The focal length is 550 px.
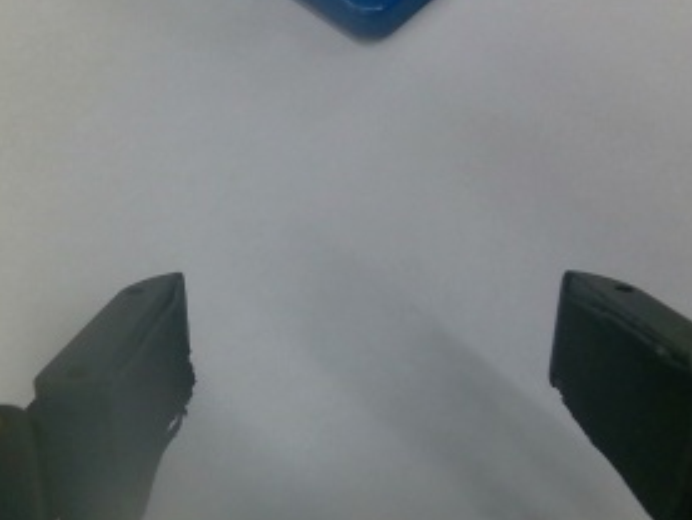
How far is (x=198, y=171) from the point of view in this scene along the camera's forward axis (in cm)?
16.3

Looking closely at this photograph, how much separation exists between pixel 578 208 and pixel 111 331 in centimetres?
12.6

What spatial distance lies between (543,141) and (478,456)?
0.090m

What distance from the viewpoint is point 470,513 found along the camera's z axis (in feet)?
0.417

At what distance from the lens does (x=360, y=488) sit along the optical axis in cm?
13.0

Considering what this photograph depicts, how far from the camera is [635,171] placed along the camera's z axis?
155mm

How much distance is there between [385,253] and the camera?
5.93 inches

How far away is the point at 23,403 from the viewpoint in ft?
0.457

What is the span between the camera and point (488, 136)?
0.161 m

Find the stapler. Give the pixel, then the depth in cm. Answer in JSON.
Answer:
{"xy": [373, 1], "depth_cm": 16.8}

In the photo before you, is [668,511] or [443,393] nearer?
[668,511]

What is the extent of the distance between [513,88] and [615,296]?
99mm

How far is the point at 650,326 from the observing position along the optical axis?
0.077 metres

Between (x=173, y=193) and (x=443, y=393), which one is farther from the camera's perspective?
(x=173, y=193)

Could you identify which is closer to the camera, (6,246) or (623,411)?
(623,411)

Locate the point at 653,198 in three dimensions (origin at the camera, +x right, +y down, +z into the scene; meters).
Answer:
(0.084, -0.017, 0.152)

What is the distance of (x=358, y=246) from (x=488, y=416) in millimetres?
56

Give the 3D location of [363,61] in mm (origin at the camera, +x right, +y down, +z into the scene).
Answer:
(5, -63, 173)
